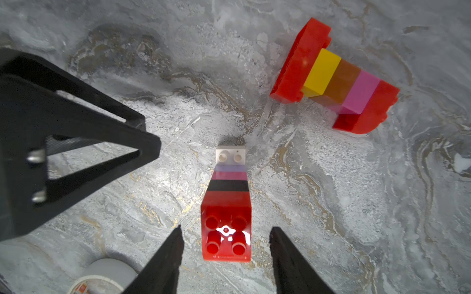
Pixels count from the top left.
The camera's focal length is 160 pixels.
distance, fingertips to the red lego brick at 226,206: 1.6 centimetres
distance, fingertips to the tape roll: 21.7 centimetres
